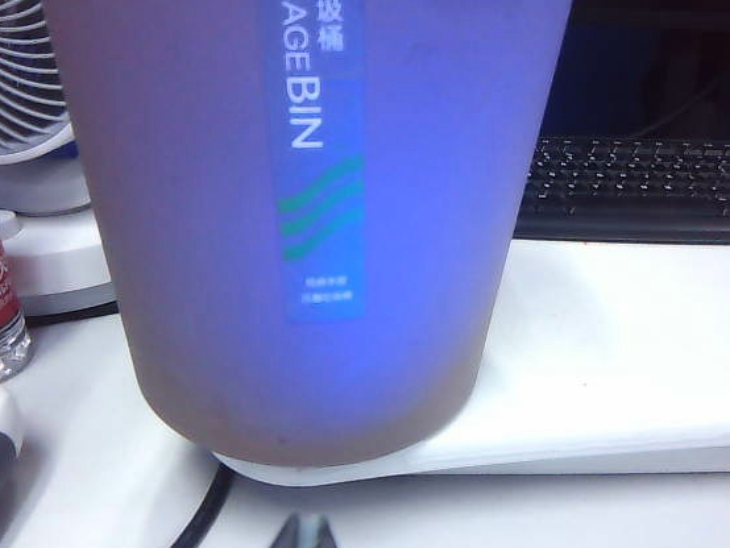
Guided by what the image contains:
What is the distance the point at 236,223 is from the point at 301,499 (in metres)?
0.160

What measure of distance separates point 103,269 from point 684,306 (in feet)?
1.209

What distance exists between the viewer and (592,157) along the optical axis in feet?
1.595

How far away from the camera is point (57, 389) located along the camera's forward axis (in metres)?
0.354

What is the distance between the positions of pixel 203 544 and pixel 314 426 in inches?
3.63

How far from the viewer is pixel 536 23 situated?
175mm

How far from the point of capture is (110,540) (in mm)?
263

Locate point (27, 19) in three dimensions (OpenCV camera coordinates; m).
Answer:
(-0.198, -0.150, 0.355)

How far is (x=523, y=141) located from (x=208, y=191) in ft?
0.343

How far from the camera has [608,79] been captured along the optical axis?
1.991 feet

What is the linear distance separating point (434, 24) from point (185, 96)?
6.8cm

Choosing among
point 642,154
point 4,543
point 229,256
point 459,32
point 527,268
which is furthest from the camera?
point 642,154

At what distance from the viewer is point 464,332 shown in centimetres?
23.0

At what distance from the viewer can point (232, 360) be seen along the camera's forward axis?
0.674 feet

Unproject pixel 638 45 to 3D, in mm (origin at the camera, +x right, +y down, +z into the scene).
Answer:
(256, -214, 566)

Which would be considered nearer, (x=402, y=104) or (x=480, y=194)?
(x=402, y=104)

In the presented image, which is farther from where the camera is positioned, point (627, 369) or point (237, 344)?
point (627, 369)

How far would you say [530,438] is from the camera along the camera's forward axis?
0.253m

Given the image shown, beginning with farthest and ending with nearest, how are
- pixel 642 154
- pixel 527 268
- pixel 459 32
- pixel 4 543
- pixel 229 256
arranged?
1. pixel 642 154
2. pixel 527 268
3. pixel 4 543
4. pixel 229 256
5. pixel 459 32

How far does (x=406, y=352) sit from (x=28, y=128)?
30.9cm

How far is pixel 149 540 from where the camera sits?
10.36 inches

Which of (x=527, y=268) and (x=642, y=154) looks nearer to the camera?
(x=527, y=268)

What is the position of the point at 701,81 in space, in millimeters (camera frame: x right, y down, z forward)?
(302, -173, 542)
